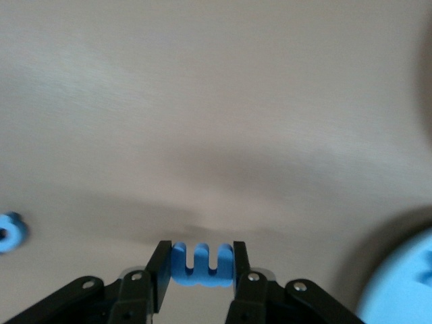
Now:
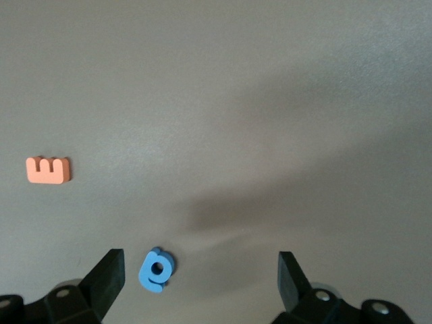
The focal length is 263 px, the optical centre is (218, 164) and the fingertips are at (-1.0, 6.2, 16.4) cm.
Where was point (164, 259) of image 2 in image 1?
[14, 229]
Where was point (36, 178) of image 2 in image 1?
out of view
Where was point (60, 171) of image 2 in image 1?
out of view
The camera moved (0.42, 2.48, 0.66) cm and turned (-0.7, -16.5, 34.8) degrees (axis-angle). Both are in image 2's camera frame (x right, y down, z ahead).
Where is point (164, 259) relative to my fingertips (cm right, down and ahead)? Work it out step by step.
In image 1: (14, 229)
Lens distortion: small
Corrected for the turn = (14, 229) rotated by (0.7, 16.5, -34.8) degrees = (171, 288)
Disparity in y = 288 - 259 = 29 px
Pixels from centre = 288 - 164 = 124 px
Depth = (focal length * move down - pixels from centre * move ahead) / disparity = (263 * 2.48 - 124 * 0.66) / 29 = (652.24 - 81.84) / 29 = 570.4 / 29 = 19.7 cm
Right of the camera = (x - centre x) * depth / focal length = (164 - 218) * 19.7 / 263 = -4.0 cm
Down from the camera = (y - centre y) * depth / focal length = (259 - 164) * 19.7 / 263 = 7.1 cm
Offset = (right, down, depth) - fingertips = (-4.0, 7.1, 19.7) - (-1.0, 6.2, 16.4) = (-3.0, 0.9, 3.3) cm
If I closed now, would that point be between the fingertips? no
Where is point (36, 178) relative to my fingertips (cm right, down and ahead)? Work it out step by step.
In image 1: out of view, so can't triangulate
Estimated depth ≈ 20.6 cm
Right of the camera = (x - centre x) * depth / focal length = (36 - 218) * 20.6 / 263 = -14.3 cm
Down from the camera = (y - centre y) * depth / focal length = (178 - 164) * 20.6 / 263 = 1.1 cm
Offset = (right, down, depth) - fingertips = (-14.3, 1.1, 20.6) - (-1.0, 6.2, 16.4) = (-13.3, -5.1, 4.2) cm
If I closed now, would that point be between the fingertips? no
